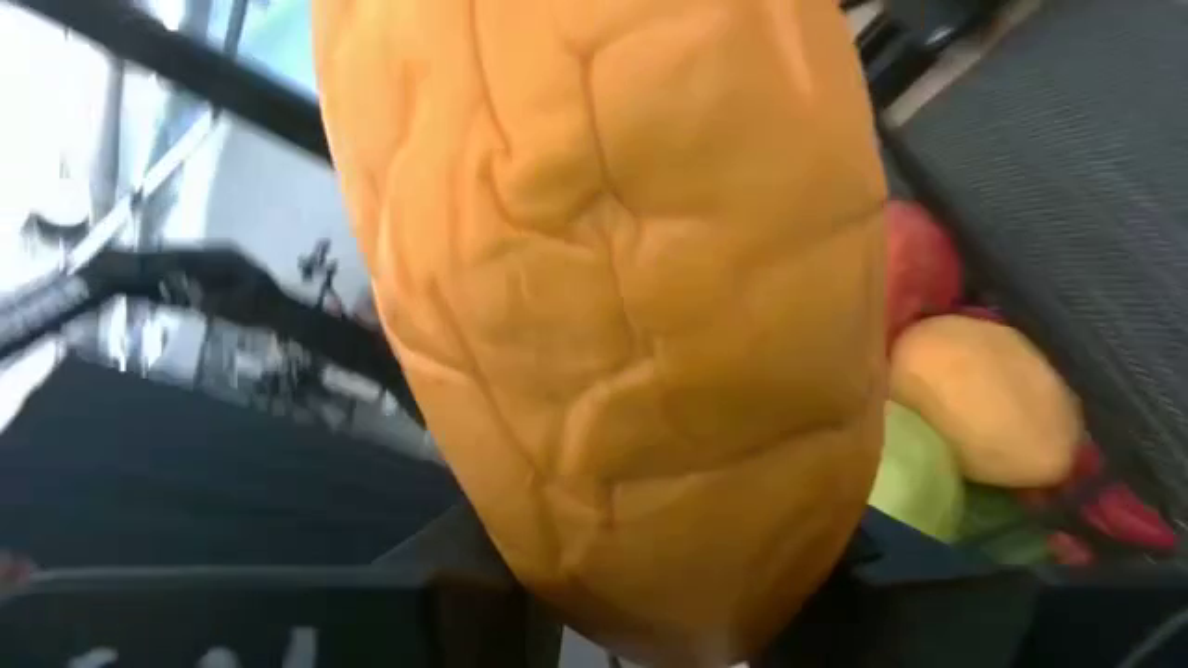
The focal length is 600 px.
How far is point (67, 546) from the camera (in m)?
1.628
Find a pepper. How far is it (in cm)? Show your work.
Position in the image: (632, 576)
Edges: (385, 328), (880, 328)
Span in pixels = 880 - 385 = 495 px
True span: about 5.1 cm
Distance = focal length * true span / span in pixels = 600 * 5.1 / 495 = 6.2 cm
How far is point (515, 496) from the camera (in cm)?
6.2
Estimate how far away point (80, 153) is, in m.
3.348
